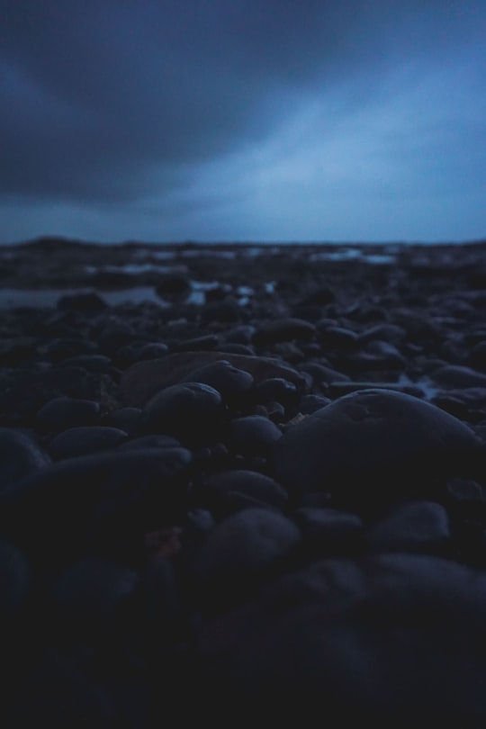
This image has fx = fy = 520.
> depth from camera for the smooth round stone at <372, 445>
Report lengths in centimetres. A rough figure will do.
About 56cm
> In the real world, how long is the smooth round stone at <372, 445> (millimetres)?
About 220mm
